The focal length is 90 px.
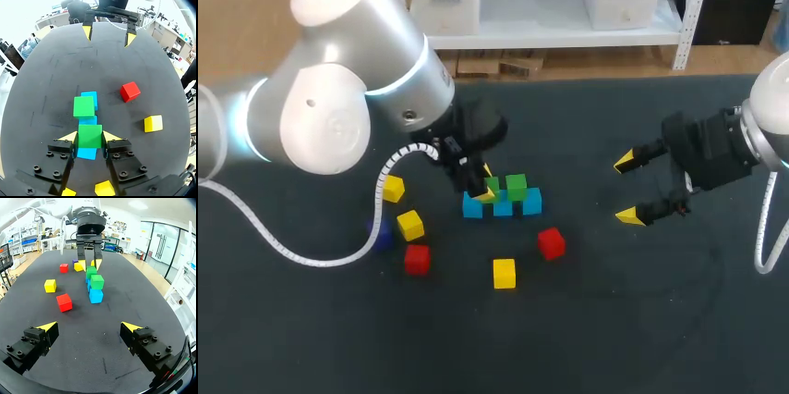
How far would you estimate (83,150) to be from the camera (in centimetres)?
12.2

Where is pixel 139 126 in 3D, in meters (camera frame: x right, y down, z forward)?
(0.090, 0.060, 0.164)

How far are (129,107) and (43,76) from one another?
256 millimetres

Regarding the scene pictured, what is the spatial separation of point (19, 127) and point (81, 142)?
21.4cm

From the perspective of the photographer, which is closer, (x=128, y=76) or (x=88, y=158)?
(x=88, y=158)

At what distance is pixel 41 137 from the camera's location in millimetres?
152

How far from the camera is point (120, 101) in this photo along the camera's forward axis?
18.8 centimetres

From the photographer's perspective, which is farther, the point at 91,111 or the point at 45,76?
the point at 45,76

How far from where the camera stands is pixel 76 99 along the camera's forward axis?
126mm

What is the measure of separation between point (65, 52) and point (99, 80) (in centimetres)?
18.3

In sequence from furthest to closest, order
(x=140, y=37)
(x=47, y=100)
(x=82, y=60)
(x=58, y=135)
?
(x=140, y=37), (x=82, y=60), (x=47, y=100), (x=58, y=135)

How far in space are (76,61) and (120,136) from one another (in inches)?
9.25

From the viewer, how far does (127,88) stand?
168 mm

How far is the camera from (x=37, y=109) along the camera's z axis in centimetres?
18.0

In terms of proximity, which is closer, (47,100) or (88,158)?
(88,158)

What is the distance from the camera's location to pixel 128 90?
6.51 inches

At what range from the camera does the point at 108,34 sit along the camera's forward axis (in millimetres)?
319

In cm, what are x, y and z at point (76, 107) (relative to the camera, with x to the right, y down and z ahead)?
(-3.1, 1.3, 12.1)

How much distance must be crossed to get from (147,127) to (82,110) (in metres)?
0.137

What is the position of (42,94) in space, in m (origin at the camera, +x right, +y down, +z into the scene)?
(-0.149, -0.010, 0.197)

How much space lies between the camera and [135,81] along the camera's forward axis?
0.210 m

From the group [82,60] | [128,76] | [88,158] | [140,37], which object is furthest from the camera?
[140,37]

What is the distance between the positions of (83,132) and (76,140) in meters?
0.013
